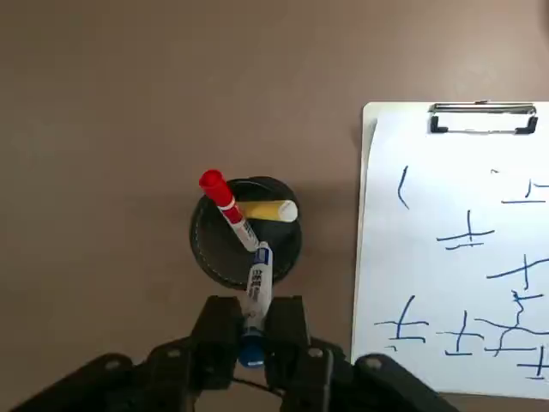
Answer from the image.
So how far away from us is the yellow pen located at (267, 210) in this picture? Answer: 24.9 cm.
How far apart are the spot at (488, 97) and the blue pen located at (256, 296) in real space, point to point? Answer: 30.8 cm.
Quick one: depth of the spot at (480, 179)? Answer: 32.8 cm.
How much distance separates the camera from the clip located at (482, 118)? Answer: 31.7 cm.
